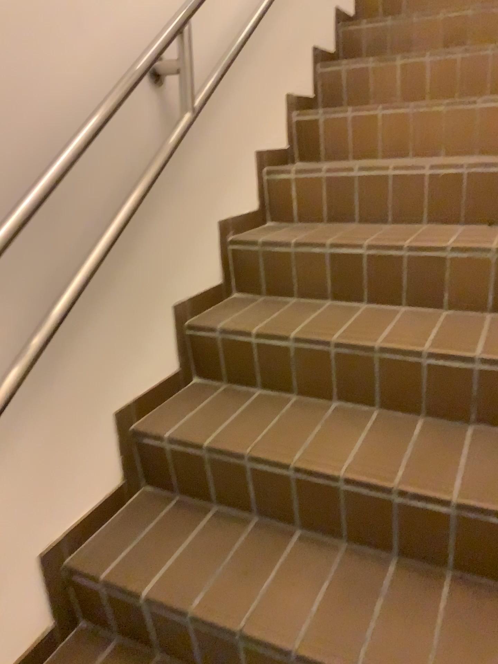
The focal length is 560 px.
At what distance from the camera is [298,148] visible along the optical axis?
2.08 metres

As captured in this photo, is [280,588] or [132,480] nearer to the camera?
[280,588]

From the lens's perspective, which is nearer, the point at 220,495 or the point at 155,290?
the point at 220,495

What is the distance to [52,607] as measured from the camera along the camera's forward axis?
3.86 feet

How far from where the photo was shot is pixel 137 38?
1.26m

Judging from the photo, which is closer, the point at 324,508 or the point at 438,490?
the point at 438,490

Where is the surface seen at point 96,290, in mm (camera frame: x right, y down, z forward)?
(-329, -74, 1206)

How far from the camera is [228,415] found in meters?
1.39

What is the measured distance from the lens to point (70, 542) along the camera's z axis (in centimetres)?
120

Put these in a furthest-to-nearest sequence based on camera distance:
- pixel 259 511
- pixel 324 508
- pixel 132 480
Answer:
pixel 132 480
pixel 259 511
pixel 324 508

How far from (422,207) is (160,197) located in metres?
0.79

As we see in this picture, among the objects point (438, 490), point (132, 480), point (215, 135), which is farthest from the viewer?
point (215, 135)

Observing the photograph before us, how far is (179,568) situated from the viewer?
115cm

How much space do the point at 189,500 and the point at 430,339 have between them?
0.69 meters

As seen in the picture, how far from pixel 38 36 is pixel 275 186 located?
1.00 metres

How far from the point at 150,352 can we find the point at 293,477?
49cm

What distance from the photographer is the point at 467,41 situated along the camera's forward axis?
214cm

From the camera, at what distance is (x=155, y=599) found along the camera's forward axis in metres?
1.08

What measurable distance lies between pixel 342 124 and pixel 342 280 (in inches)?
31.2

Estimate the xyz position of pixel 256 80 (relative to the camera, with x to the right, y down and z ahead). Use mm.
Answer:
(29, -796, 1814)

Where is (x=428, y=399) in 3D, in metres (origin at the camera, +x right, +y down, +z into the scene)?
(0.42, 0.17, 1.29)

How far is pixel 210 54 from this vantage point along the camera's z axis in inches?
60.5

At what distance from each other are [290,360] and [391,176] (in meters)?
0.71
